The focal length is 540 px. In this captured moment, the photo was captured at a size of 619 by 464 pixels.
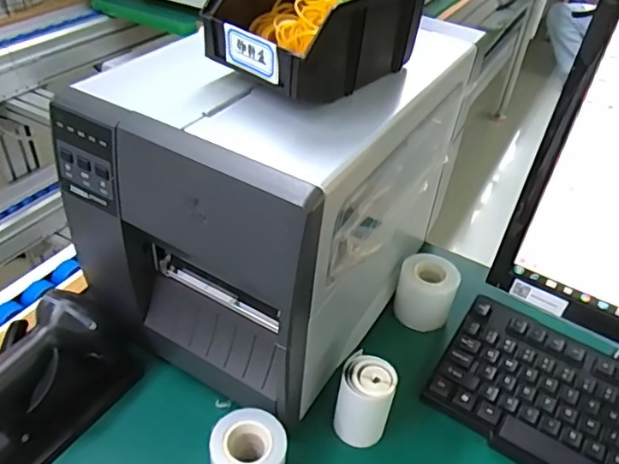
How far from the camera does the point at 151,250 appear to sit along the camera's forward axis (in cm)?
46.7

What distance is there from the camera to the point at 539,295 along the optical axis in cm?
52.3

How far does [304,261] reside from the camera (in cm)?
34.7

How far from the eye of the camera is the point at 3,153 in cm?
125.4

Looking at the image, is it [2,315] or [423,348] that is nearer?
[2,315]

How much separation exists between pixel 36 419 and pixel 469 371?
0.40m

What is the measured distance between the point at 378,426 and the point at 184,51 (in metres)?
0.39

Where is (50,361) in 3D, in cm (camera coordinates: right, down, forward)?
(-20.8, 10.5, 42.9)

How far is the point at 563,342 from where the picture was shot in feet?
1.79

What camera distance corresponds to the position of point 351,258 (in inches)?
16.00

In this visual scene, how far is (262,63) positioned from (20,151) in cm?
113.5

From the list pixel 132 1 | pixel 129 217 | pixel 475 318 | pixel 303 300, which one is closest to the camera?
pixel 303 300

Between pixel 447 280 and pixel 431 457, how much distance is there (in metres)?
0.19

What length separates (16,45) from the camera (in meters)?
1.09

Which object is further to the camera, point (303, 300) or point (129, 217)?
point (129, 217)

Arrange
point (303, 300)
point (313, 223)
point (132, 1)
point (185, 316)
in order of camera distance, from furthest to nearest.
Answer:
point (132, 1), point (185, 316), point (303, 300), point (313, 223)

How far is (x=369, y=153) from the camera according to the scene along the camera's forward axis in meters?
0.38

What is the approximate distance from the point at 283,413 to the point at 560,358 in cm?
28.4

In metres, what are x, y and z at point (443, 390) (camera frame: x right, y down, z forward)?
(0.128, 0.152, 0.515)

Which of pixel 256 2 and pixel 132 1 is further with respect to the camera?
pixel 132 1

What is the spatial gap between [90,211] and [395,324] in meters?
0.34

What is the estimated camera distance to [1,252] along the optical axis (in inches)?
45.92

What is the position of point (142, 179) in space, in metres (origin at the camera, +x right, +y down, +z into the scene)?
(-0.131, -0.041, 0.420)
